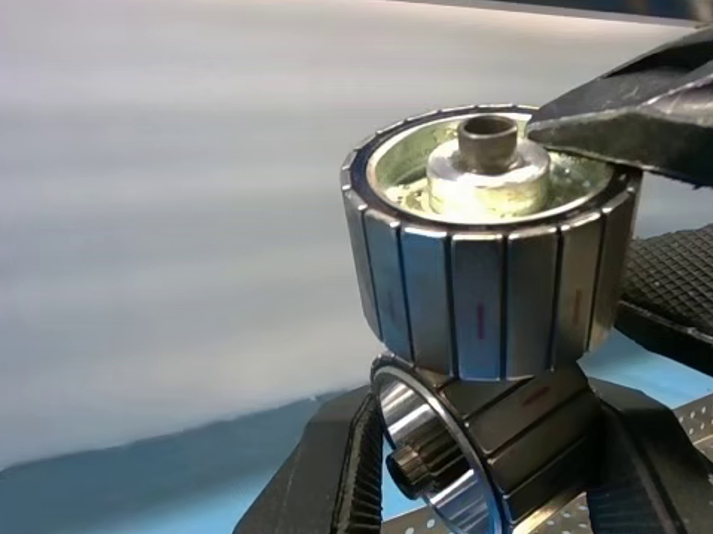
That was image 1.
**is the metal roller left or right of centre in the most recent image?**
right

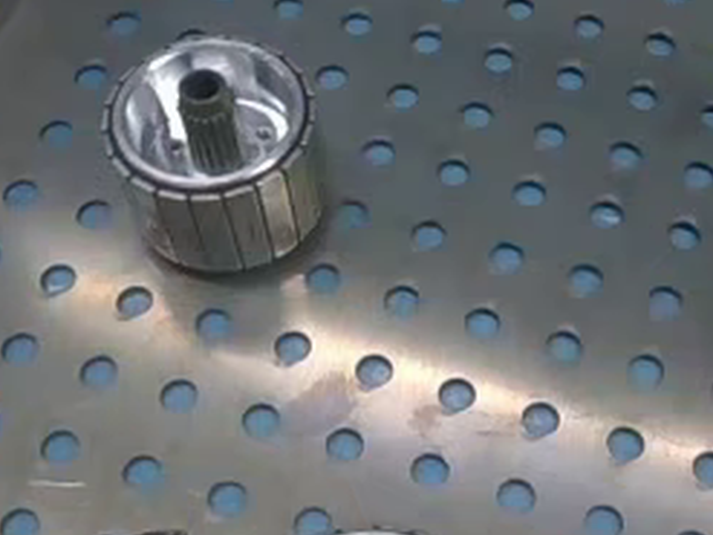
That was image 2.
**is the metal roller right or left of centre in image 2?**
left

